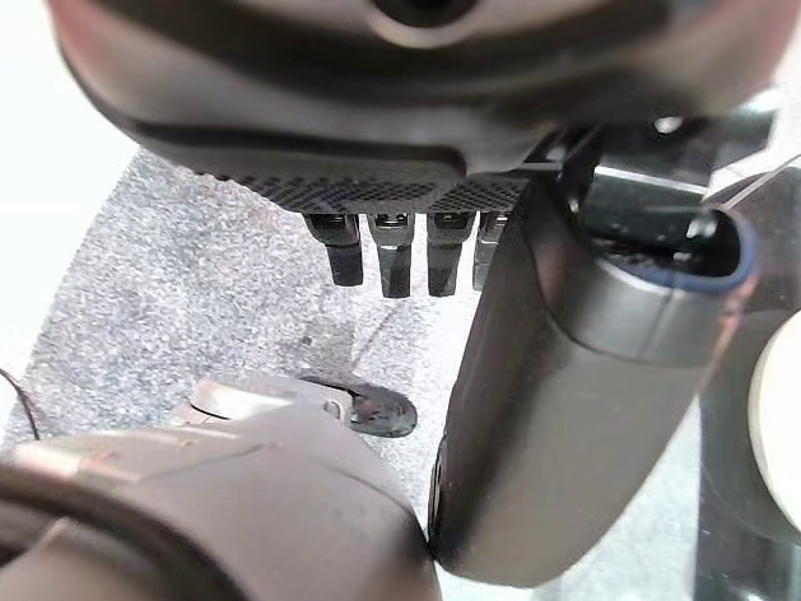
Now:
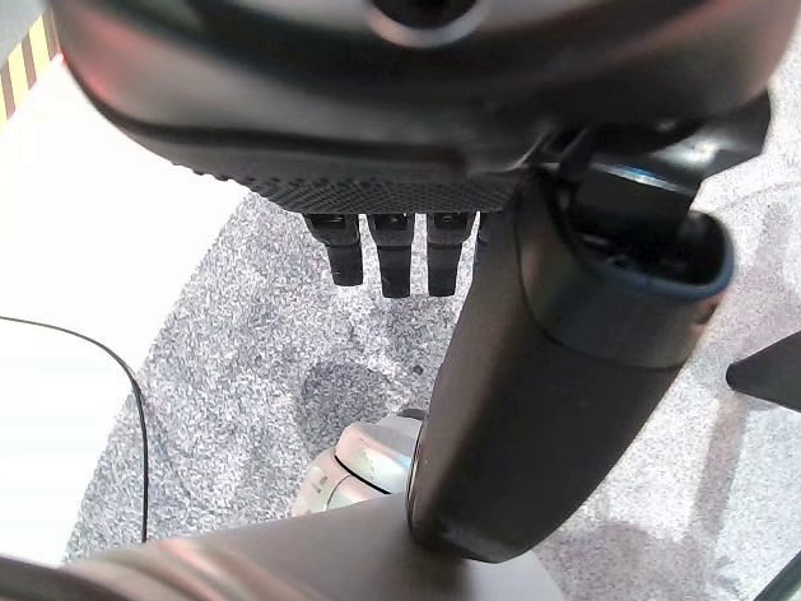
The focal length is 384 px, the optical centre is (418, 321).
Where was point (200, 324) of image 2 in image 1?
[79, 324]
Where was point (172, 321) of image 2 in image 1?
[49, 325]
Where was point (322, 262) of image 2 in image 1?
[200, 251]
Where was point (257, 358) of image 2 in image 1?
[145, 350]
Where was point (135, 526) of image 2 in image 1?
hidden
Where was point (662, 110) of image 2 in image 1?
on the gripper
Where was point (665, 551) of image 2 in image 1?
hidden
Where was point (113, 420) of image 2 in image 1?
[2, 430]
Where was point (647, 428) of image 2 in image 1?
hidden
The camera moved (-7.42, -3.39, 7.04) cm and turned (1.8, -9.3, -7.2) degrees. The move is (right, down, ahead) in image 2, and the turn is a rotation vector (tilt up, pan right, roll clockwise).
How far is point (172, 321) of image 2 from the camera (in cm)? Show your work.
Same point in image 1: (49, 325)
Lens distortion: small
With the camera's turn undone = (49, 325) rotated by (-1.8, 9.3, 7.2) degrees = (155, 299)
Parallax in y = 299 - 321 = -22 px
Pixels from centre = 299 - 321 = -22 px
Depth = (focal length * move down - pixels from centre * move ahead) / parallax = (384 * (-3.39) - (-22) * 7.04) / (-22) = (-1301.76 - (-154.88)) / (-22) = -1146.88 / (-22) = 52.1 cm
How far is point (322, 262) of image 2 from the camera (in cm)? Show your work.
Same point in image 1: (200, 251)
Lens distortion: small
With the camera's turn undone = (200, 251) rotated by (-1.8, 9.3, 7.2) degrees = (286, 247)
Parallax in x = 286 - 322 = -36 px
Pixels from centre = 286 - 418 = -132 px
Depth = (focal length * move right - pixels from centre * move ahead) / parallax = (384 * (-7.42) - (-132) * 7.04) / (-36) = (-2849.28 - (-929.28)) / (-36) = -1920 / (-36) = 53.3 cm
